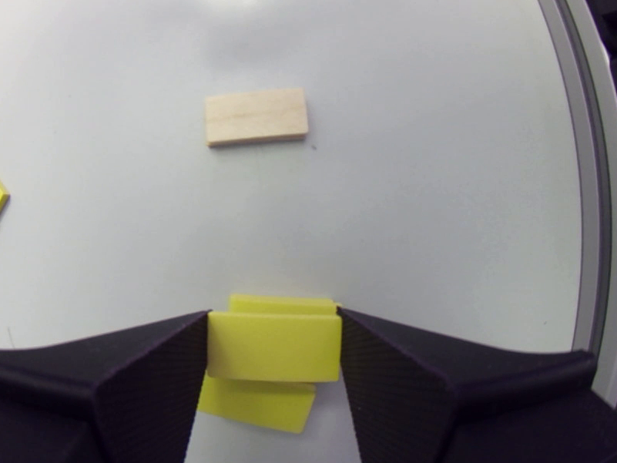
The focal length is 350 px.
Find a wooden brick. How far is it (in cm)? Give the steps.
Position in the image: (256, 115)
Endpoints: (204, 121), (307, 112)
Size in the image = √((307 - 204)² + (121 - 112)²) = 103 px
Physical size ≈ 4.0 cm
Depth = focal length × physical size / size in the image = 350 × 4.0 / 103 = 13.6 cm
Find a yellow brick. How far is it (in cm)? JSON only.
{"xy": [274, 347], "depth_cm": 13.2}
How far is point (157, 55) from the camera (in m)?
0.139
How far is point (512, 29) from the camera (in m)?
0.134
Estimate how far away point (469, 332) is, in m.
0.139
